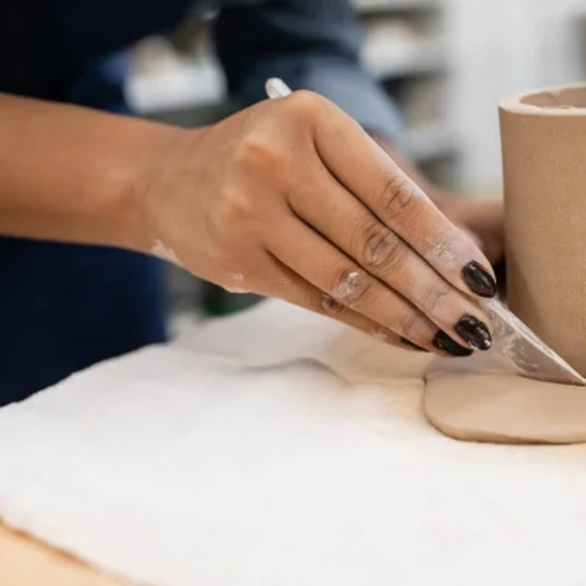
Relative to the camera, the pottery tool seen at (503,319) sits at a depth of 583 millimetres.
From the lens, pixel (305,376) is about 618 millimetres away.
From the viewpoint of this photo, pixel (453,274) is 563 millimetres away.
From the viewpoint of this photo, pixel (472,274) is 562 millimetres away.
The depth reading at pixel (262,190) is 563 millimetres.
